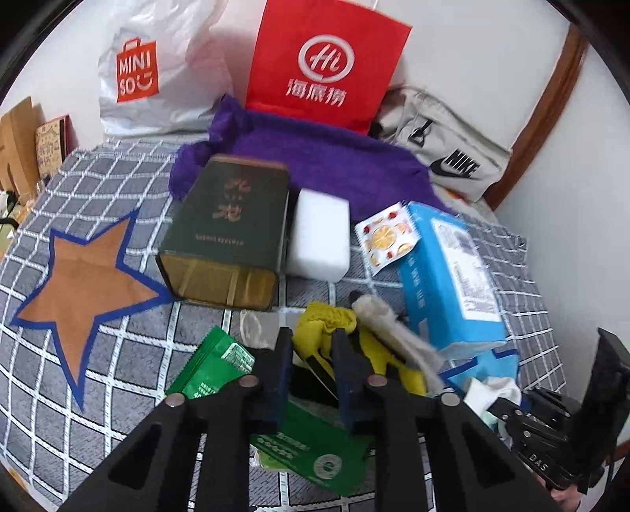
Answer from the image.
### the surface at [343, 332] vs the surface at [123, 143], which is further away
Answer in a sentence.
I'd go with the surface at [123, 143].

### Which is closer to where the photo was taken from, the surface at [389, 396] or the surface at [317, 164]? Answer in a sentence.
The closer one is the surface at [389, 396].

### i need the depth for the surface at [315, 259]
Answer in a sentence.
I'd say 19.5 cm.

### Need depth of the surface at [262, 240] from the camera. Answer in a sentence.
It's 15.0 cm away.

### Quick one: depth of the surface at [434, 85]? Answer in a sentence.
The camera is 37.1 cm from the surface at [434, 85].

